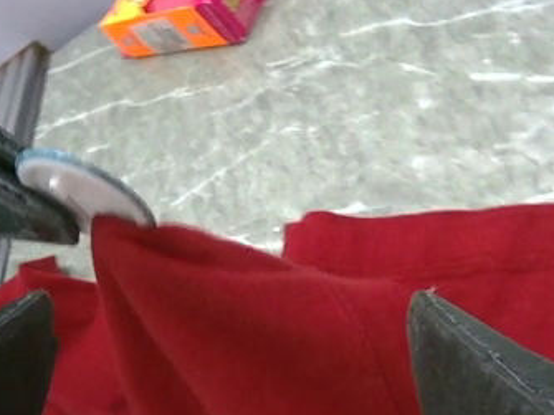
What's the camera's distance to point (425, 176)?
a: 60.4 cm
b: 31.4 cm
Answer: b
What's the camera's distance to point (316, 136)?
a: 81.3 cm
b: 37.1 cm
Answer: b
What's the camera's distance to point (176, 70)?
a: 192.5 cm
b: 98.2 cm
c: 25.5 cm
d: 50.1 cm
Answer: d
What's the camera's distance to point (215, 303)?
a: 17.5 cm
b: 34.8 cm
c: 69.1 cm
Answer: a
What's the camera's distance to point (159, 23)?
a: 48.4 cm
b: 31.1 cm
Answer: a
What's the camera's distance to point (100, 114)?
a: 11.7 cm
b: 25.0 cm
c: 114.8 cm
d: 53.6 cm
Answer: d
